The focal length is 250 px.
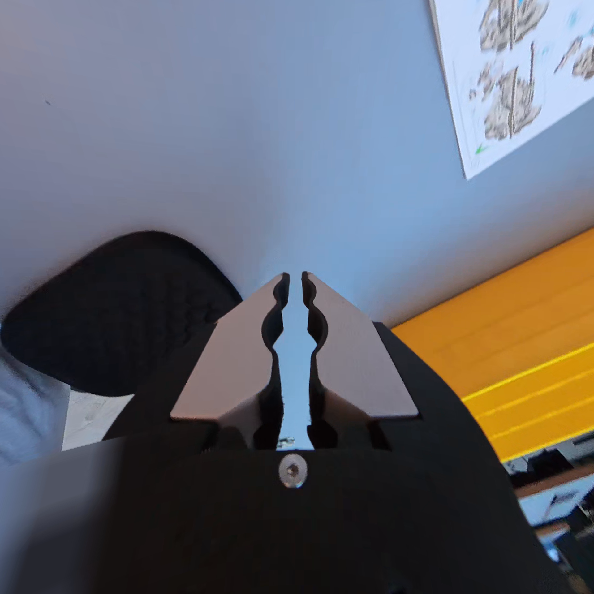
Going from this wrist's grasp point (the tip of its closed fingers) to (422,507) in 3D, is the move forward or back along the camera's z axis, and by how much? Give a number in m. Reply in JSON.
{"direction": "back", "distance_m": 0.108}

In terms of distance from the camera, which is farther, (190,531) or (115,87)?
(115,87)

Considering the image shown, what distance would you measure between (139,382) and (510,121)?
0.375 meters

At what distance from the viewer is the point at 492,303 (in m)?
0.241

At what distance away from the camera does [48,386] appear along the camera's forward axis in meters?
0.241

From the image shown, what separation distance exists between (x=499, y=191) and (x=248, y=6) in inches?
8.59

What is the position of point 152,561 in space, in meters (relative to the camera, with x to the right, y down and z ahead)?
(-0.023, 0.042, 0.040)

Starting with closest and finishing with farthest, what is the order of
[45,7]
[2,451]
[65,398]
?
[45,7]
[2,451]
[65,398]

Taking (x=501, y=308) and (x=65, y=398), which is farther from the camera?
(x=65, y=398)

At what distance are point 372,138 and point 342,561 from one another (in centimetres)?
20.4

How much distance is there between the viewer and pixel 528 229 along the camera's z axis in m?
0.235

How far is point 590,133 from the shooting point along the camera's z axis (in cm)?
19.1

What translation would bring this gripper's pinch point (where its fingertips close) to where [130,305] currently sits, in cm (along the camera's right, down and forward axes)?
(-12.7, 2.0, 4.0)

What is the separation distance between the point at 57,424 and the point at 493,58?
46.5 centimetres

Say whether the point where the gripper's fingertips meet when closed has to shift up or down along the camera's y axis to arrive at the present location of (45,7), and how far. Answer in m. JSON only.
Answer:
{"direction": "up", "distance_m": 0.122}

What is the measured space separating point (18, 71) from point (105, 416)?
6.313 ft

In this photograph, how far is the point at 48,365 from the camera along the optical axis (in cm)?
21.1

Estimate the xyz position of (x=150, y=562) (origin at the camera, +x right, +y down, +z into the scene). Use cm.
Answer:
(-2.3, 4.2, 3.9)

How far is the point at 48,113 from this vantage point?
0.137 metres

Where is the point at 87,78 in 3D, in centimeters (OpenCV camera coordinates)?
(-11.1, -11.5, 13.1)

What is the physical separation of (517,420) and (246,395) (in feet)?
1.354

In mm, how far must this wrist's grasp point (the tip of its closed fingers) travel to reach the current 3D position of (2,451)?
277

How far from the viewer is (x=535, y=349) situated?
0.192 m

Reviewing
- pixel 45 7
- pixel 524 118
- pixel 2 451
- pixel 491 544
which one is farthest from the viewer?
pixel 2 451

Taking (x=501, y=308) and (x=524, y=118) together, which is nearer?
(x=524, y=118)

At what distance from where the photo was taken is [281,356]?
282 millimetres

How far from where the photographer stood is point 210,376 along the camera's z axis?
7.5 cm
